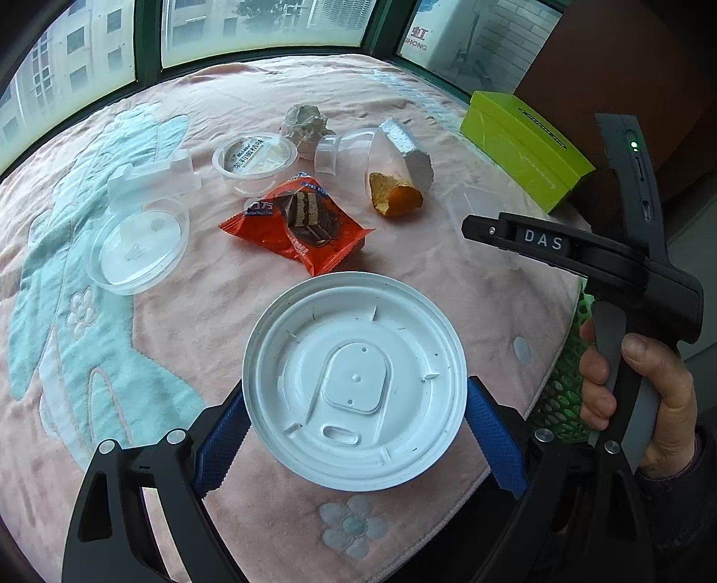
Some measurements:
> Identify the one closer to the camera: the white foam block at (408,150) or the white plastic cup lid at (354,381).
the white plastic cup lid
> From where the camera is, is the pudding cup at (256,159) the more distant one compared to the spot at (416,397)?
yes
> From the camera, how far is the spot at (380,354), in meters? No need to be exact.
0.12 m
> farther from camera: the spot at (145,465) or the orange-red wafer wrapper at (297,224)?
the orange-red wafer wrapper at (297,224)
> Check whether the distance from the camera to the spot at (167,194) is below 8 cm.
no
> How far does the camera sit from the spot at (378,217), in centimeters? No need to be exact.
23 cm
